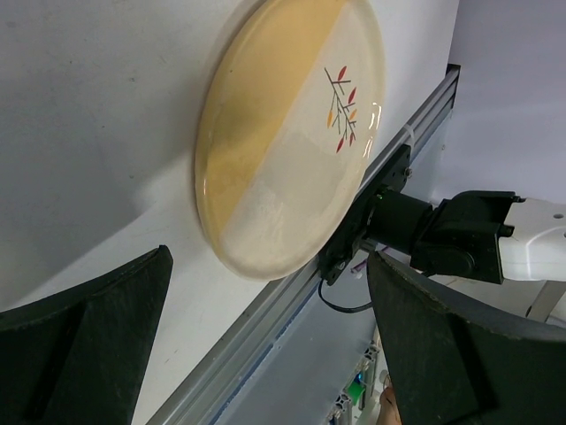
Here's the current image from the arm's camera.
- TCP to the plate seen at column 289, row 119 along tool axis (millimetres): 108
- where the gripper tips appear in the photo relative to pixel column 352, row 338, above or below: above
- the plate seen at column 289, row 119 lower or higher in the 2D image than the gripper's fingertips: higher
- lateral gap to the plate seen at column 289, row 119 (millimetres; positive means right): +10
